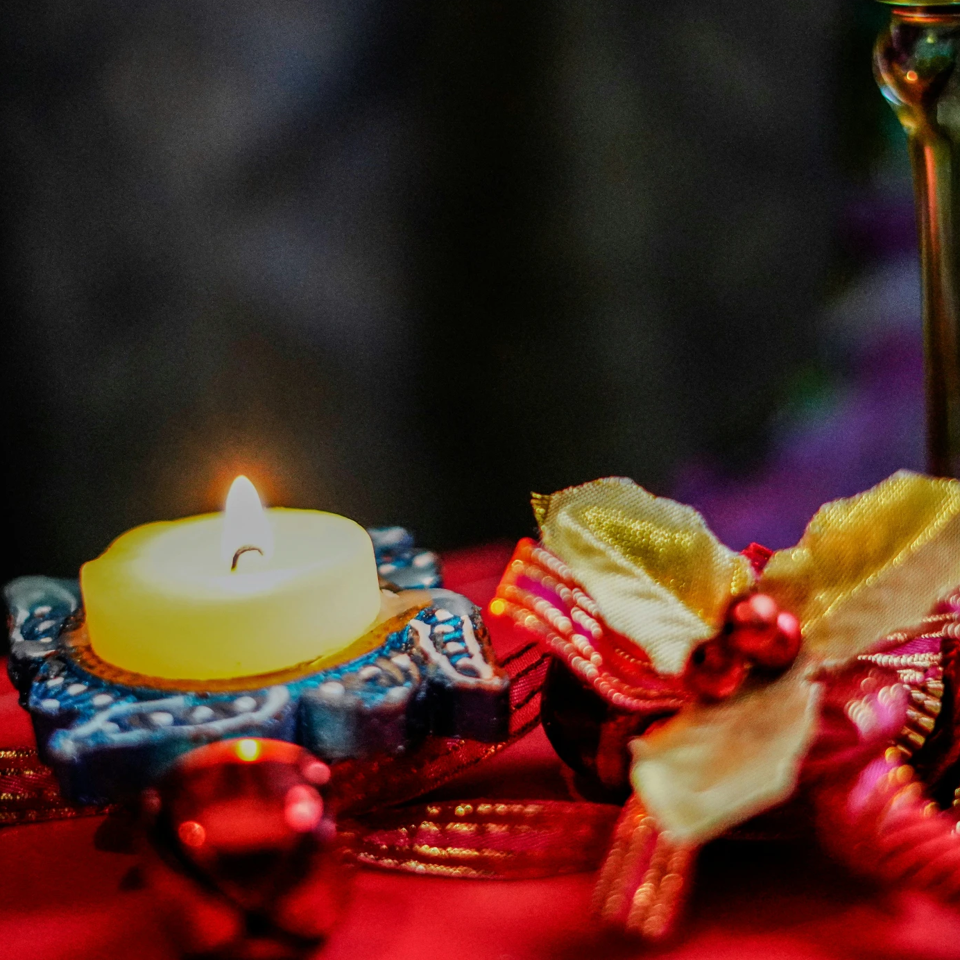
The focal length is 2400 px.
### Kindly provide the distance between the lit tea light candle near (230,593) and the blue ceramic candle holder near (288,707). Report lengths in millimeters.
roughly 17 mm

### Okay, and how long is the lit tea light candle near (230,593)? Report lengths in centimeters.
Looks like 3.7 cm.

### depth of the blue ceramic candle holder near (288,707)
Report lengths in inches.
Close to 11.7 in.

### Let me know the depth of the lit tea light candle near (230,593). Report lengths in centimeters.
It's about 30.2 cm away.

